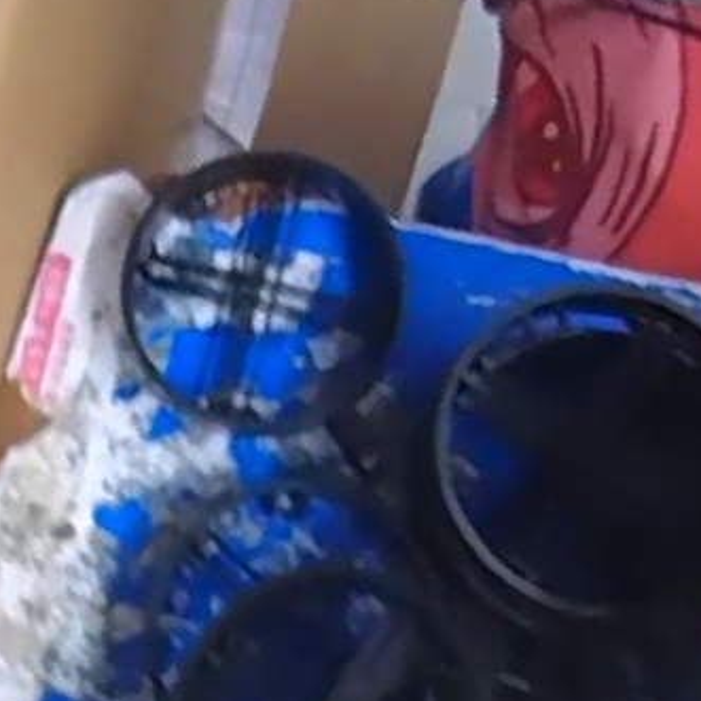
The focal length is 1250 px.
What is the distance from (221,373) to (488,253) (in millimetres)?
108

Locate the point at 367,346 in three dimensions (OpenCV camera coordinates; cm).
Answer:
(0.6, -0.2, 45.5)

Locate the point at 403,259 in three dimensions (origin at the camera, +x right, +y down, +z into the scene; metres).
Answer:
(0.019, -0.033, 0.463)

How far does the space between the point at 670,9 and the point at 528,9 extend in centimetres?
6.1

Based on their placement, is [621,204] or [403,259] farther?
[621,204]

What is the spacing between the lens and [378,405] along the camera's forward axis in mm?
453

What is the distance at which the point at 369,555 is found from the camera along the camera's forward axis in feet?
1.433

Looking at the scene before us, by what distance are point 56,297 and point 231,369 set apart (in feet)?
0.233

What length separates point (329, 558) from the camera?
1.442ft

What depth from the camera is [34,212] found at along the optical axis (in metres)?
0.455

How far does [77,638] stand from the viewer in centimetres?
43.0

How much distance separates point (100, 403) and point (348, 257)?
0.105 metres

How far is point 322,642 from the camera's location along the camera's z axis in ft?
1.415

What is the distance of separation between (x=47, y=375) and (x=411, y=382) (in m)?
0.132

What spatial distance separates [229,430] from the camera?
0.448 meters

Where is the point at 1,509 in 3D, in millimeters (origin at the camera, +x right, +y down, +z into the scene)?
(-125, 57, 440)

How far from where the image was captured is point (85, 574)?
0.436m

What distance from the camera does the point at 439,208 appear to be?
119.7 centimetres

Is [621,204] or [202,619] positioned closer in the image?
[202,619]

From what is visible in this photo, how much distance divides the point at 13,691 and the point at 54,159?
7.61 inches

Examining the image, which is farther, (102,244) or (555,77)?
(555,77)
